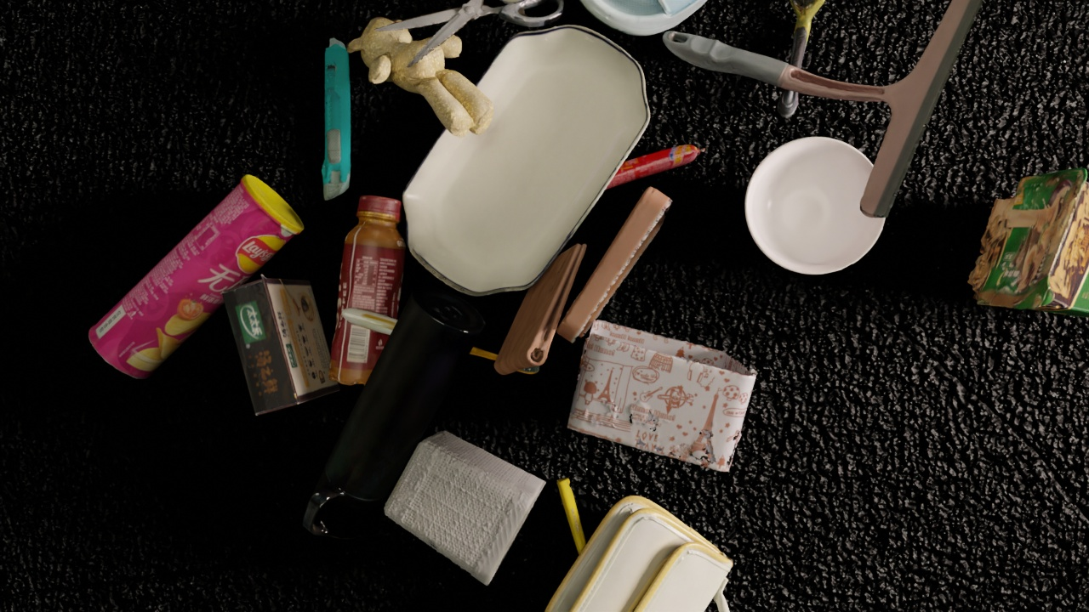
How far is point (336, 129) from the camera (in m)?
0.750
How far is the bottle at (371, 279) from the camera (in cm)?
73.1
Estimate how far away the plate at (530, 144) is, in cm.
72.0
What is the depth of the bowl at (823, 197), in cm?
69.7
